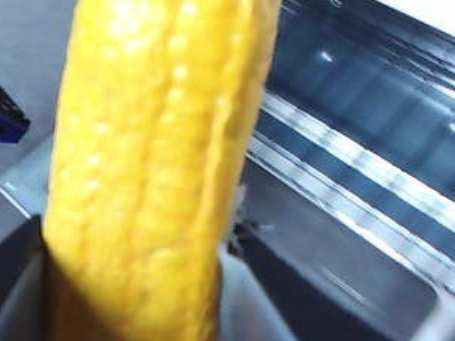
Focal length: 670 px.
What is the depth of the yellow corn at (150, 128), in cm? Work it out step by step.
Actual size ≈ 3.1 cm
Opposite edges: (57, 114), (247, 143)
Size in pixels = √((247 − 57)² + (143 − 114)²) = 192 px
Distance from the camera = focal length × actual size ÷ size in pixels = 670 × 3.1 ÷ 192 = 10.8 cm
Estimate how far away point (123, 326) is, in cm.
10.3
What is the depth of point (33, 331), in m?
0.09
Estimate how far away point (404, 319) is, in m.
0.41
